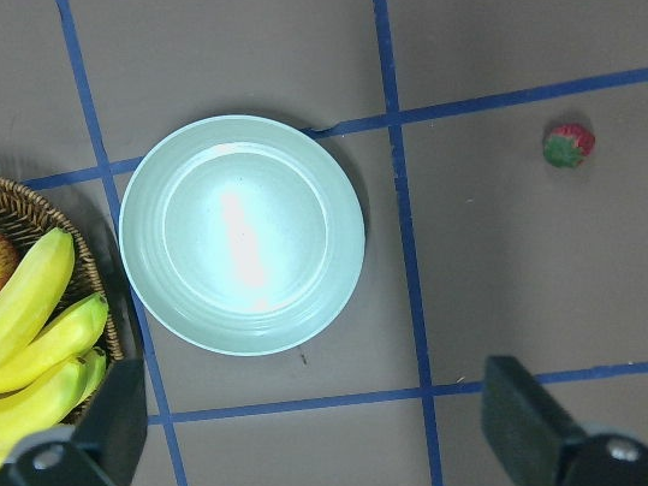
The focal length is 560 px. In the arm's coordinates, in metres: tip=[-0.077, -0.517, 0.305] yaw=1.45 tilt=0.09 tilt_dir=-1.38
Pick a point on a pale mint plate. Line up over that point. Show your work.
Pale mint plate: at (243, 227)
Where the gripper would land: (328, 194)
Gap right in the picture ≈ -0.069 m
Gap up in the picture ≈ -0.029 m
Picture right, in the arm's axes = (cos(yaw), sin(yaw)) = (cos(1.45), sin(1.45)) = (0.121, 0.993)
Picture up, in the arm's axes = (-sin(yaw), cos(yaw)) = (-0.993, 0.121)
Move = gap right × picture right + gap up × picture up = -0.069 × (0.121, 0.993) + (-0.029) × (-0.993, 0.121) = (0.020, -0.072) m
New position = tip + move = (-0.077, -0.517) + (0.020, -0.072) = (-0.057, -0.589) m
Length of the move = √(0.020² + (-0.072)²) = 0.075 m
Lined up before the move (within 0.02 m)? 0.075 ≥ 0.02, so no
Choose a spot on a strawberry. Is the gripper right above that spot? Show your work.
Strawberry: at (569, 142)
Where the gripper would land: (328, 194)
Gap right in the picture ≈ 0.171 m
Gap up in the picture ≈ 0.039 m
Picture right, in the arm's axes = (cos(yaw), sin(yaw)) = (cos(1.45), sin(1.45)) = (0.121, 0.993)
Picture up, in the arm's axes = (-sin(yaw), cos(yaw)) = (-0.993, 0.121)
Move = gap right × picture right + gap up × picture up = 0.171 × (0.121, 0.993) + 0.039 × (-0.993, 0.121) = (-0.018, 0.175) m
New position = tip + move = (-0.077, -0.517) + (-0.018, 0.175) = (-0.095, -0.342) m
Length of the move = √((-0.018)² + 0.175²) = 0.176 m
Lined up (within 0.02 m)? 0.176 ≥ 0.02, so no
